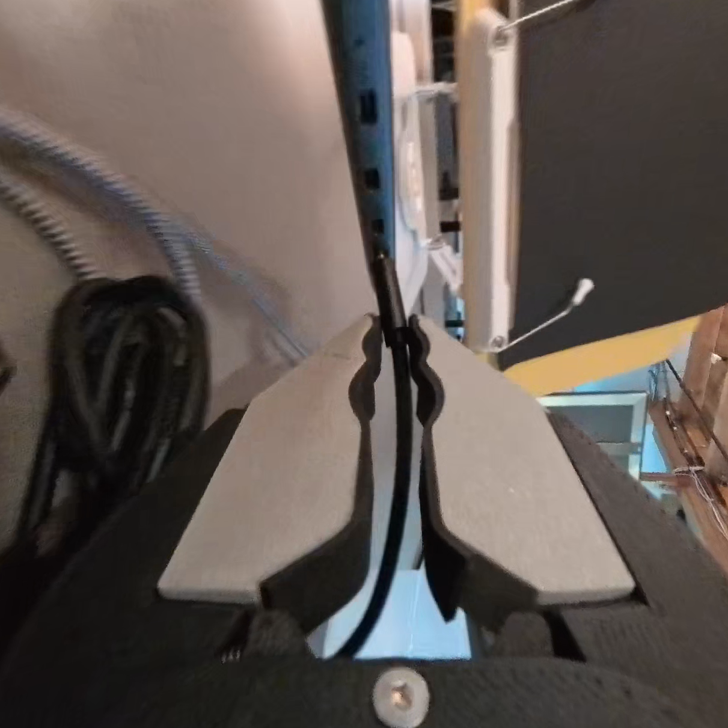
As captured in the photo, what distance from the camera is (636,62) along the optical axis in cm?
30.5

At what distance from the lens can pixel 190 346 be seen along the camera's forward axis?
0.139 metres

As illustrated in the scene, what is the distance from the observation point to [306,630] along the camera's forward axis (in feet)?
0.242

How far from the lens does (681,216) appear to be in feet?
1.222

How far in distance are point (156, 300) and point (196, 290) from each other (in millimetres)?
30

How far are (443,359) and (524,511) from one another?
0.148 feet

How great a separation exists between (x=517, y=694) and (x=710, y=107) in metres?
0.435

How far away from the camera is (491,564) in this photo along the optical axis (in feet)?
0.215

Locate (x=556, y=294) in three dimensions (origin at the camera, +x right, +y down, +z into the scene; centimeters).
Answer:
(15.2, -5.3, 36.8)

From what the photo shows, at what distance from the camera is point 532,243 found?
342 millimetres

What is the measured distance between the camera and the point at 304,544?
0.070 metres

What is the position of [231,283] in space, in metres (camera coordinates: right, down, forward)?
(-0.048, -0.029, 0.184)

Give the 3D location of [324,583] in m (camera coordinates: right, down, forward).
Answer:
(-0.005, 0.032, 0.070)

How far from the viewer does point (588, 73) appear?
0.981 feet

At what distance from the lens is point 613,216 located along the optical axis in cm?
35.1

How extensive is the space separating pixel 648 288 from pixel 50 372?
42.5cm
